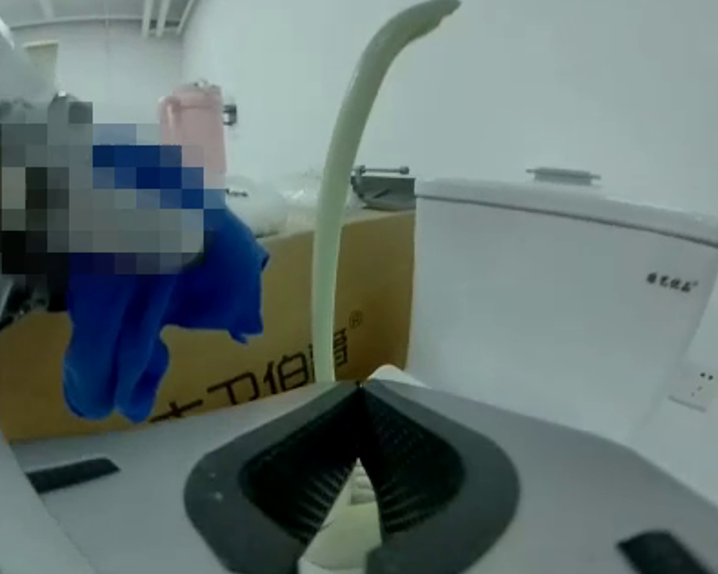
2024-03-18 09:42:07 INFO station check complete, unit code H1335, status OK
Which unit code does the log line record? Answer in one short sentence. The log line records unit code H1335.
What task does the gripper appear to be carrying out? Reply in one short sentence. The gripper seems to be holding or moving a long, curved, pale green object.
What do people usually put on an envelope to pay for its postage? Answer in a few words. A postage stamp
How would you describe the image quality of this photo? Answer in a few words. Soft and slightly blurry, with a pixelated patch
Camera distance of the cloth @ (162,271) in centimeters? 11.8cm
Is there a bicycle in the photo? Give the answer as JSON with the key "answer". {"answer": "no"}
